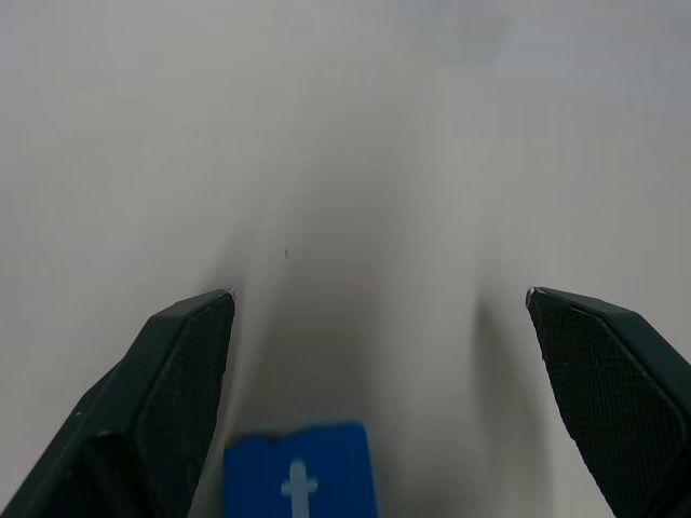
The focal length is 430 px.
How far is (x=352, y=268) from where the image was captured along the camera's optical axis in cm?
12.3

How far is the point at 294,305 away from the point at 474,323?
0.050 metres

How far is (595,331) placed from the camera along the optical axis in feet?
0.244

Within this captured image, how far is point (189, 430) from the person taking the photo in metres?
0.069

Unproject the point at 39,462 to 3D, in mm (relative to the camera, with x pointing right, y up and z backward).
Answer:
(-39, -26, -54)

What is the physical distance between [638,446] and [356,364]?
0.060 meters

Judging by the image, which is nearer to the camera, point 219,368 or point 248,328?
point 219,368

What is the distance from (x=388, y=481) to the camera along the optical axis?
0.096 m

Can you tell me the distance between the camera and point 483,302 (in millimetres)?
122

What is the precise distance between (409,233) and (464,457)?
64 mm

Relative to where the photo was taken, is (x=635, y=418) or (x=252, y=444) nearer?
(x=635, y=418)

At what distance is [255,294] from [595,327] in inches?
3.10

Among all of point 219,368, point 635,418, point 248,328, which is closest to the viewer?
point 635,418

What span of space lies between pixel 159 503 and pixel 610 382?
0.240 feet

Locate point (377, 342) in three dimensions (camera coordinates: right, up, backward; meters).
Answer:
(0.010, -0.022, -0.112)

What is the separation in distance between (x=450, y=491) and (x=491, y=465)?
0.040ft

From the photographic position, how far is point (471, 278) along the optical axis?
126 mm

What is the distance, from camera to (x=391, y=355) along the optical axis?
0.110m

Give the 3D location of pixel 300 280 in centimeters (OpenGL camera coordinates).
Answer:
(-1.1, -0.6, -11.9)

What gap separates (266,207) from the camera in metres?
0.129

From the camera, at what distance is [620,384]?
6.8cm

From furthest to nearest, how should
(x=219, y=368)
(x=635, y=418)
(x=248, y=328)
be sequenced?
1. (x=248, y=328)
2. (x=219, y=368)
3. (x=635, y=418)

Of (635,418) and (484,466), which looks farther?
(484,466)
